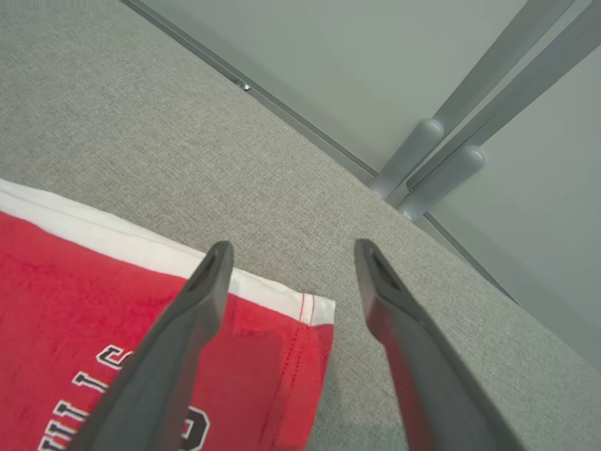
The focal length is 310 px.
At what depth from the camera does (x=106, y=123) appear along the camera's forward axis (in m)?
0.198

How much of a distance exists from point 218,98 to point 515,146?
0.382m

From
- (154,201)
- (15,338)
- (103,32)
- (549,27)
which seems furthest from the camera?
(549,27)

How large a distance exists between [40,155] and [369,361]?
9.09 inches

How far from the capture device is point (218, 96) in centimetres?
24.1

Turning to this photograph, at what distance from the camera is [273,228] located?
198mm

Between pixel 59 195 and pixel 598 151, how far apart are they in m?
0.513

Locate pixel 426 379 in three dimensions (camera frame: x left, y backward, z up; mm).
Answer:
(-27, -67, -33)

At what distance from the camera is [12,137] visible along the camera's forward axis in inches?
6.90

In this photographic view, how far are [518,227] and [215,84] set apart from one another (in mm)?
484

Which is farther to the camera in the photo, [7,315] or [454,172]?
[454,172]

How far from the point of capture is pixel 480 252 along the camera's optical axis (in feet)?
1.875

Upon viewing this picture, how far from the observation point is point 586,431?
19.6 cm

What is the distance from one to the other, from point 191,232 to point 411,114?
0.403 meters

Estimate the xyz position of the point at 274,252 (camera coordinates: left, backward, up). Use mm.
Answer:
(16, -190, -17)

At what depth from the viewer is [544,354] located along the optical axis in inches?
8.53

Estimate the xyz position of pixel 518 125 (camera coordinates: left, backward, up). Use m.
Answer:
(-0.269, -0.391, 0.123)

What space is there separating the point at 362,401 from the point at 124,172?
0.193m

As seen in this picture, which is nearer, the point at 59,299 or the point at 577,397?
the point at 59,299

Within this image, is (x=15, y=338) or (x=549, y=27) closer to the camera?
(x=15, y=338)

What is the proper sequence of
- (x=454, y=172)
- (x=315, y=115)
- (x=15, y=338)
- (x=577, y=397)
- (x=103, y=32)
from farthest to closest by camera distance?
1. (x=315, y=115)
2. (x=454, y=172)
3. (x=103, y=32)
4. (x=577, y=397)
5. (x=15, y=338)

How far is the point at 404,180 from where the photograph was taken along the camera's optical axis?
0.556 m

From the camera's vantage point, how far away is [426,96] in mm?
433
